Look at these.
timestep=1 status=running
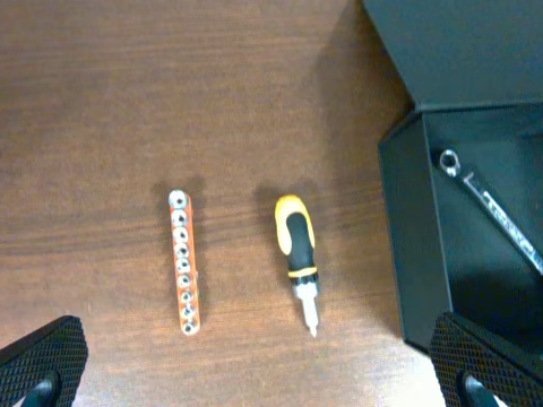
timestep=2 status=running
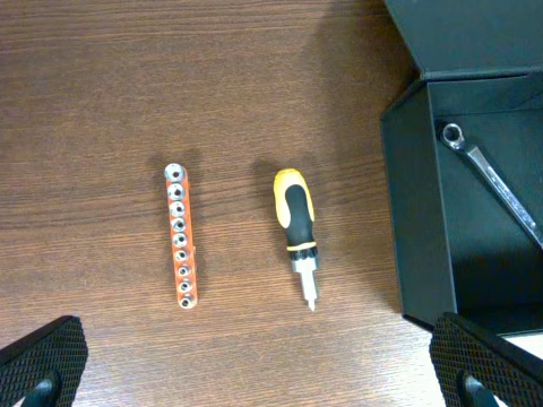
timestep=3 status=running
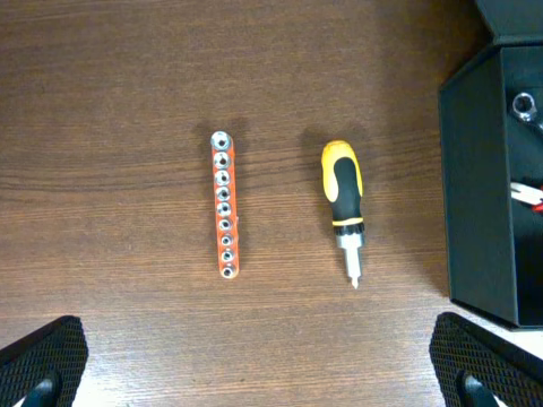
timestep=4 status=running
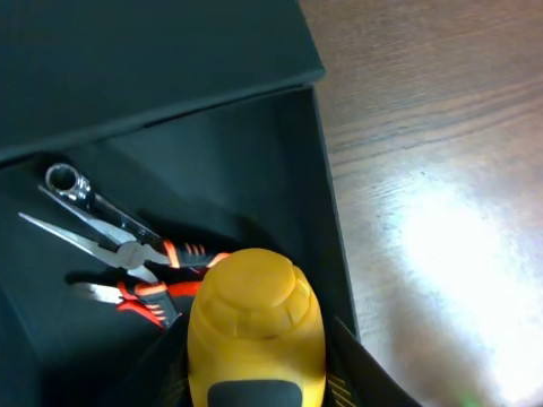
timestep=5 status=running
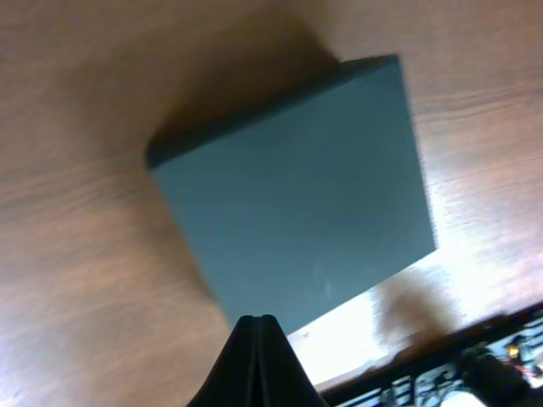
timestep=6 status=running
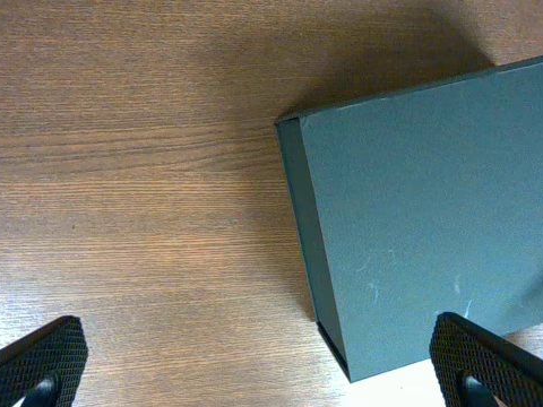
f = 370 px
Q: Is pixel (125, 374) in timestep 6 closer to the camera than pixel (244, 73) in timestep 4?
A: no
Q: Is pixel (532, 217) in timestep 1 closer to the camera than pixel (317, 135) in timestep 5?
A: no
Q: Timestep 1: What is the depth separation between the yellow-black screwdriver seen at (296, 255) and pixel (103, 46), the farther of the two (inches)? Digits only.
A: 1.8
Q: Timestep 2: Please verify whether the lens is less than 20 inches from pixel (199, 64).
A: yes
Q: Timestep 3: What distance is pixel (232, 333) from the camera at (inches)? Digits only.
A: 12.2
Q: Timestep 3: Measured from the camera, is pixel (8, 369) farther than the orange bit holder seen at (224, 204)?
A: no
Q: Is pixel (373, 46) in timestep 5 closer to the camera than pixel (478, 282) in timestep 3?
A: no
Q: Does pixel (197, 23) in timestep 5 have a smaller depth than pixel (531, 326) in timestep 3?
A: no
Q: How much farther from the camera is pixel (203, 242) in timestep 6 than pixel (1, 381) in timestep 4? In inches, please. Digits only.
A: 4.2
